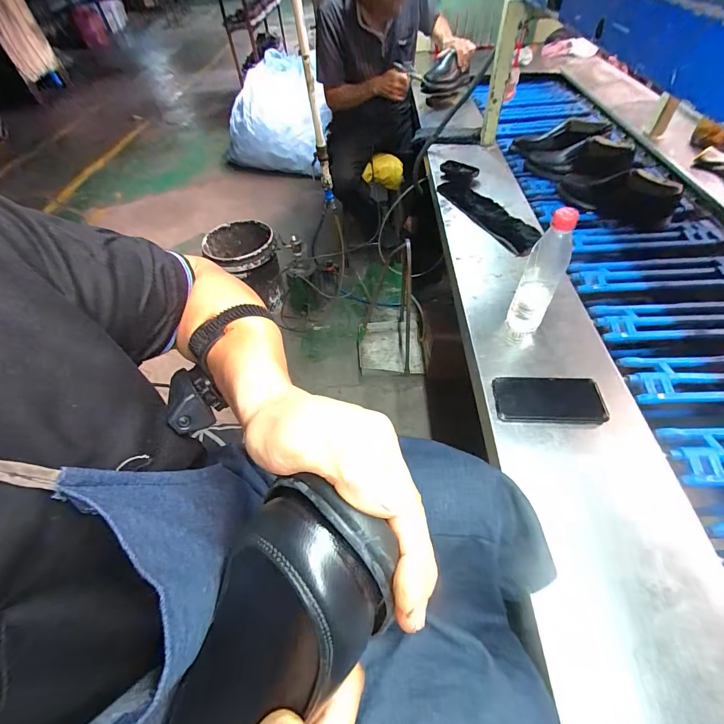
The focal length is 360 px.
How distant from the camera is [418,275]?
5.328ft

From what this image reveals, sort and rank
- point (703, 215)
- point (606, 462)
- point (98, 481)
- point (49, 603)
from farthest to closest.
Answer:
1. point (703, 215)
2. point (606, 462)
3. point (98, 481)
4. point (49, 603)

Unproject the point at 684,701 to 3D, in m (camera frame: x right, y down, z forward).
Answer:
(0.330, 0.347, 0.366)

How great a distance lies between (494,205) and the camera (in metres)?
0.99

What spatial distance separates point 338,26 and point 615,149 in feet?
4.38

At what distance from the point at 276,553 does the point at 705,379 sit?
0.83m

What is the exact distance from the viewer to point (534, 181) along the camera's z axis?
45.01 inches

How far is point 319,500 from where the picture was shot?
0.530ft

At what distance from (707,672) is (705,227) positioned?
1047mm

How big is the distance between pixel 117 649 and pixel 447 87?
2.04 meters

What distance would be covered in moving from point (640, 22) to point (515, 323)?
470mm

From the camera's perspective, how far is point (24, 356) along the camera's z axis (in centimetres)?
19.0

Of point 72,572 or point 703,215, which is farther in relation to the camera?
point 703,215

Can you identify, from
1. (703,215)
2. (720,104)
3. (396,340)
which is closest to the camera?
(720,104)

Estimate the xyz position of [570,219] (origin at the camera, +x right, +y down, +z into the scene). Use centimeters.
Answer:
(30.6, -20.9, 52.6)

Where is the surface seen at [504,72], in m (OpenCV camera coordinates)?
(0.435, -0.883, 1.090)

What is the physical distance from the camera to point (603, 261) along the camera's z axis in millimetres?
904

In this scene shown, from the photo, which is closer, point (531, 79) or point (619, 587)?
point (619, 587)

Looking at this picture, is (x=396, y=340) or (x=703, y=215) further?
(x=396, y=340)

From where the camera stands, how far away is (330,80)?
220.2 centimetres

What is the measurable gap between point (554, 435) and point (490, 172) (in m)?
0.98

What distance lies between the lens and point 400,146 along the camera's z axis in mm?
1765

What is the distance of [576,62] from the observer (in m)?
1.89
